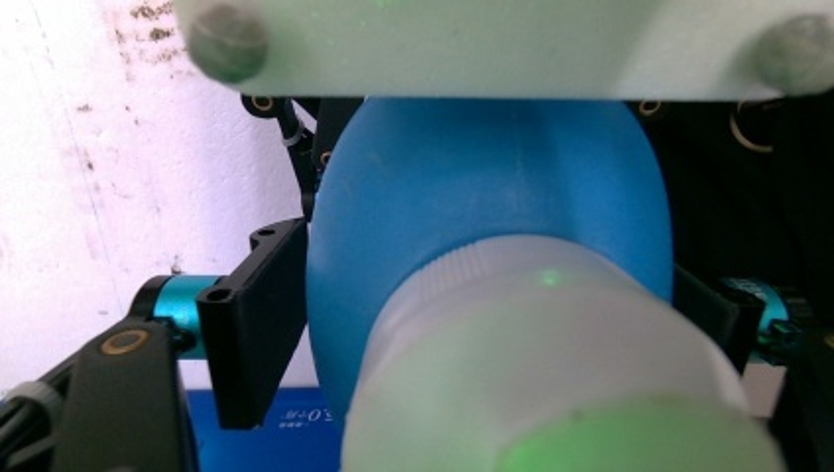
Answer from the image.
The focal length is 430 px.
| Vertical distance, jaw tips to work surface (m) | 0.142 |
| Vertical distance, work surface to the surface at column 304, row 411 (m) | 0.025 |
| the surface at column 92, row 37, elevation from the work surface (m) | 0.000 |
